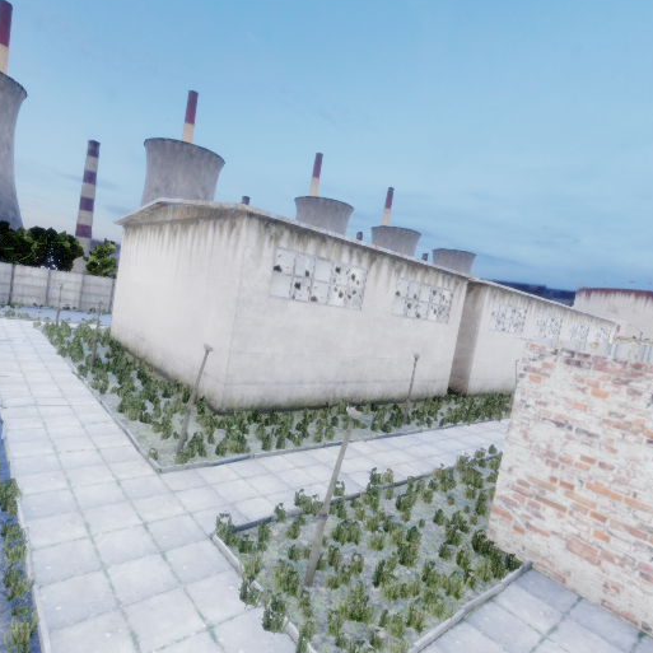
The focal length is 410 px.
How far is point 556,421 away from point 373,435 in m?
8.09

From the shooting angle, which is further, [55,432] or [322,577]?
[55,432]

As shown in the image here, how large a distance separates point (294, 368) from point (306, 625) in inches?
476

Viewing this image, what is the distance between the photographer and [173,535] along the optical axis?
8.10 meters

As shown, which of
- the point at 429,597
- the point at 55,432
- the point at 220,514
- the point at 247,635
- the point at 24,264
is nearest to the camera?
the point at 247,635

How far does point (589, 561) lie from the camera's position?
8686 millimetres

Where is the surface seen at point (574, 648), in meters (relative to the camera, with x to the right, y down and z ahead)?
(4.23, 5.52, 7.21)

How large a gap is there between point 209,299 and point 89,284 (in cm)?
3076

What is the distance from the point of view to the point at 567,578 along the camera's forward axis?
8.95 metres

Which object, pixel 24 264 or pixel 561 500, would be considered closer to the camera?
pixel 561 500

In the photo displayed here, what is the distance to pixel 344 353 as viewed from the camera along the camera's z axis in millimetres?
19930

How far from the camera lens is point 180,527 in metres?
8.39

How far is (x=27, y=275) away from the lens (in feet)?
122

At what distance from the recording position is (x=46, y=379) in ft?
54.0

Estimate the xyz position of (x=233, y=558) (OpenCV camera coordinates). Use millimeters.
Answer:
(-1761, 4353, 7561)

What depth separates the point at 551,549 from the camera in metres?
9.20

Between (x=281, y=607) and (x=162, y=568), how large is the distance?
7.62ft

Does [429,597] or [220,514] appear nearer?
[429,597]

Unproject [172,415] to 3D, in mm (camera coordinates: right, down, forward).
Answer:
(-5673, 3267, 14640)

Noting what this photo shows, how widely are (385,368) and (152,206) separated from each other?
15.5 meters

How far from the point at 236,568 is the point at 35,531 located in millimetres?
3887

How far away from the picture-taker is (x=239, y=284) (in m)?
15.5

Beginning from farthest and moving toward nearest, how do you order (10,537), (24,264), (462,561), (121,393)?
1. (24,264)
2. (121,393)
3. (462,561)
4. (10,537)
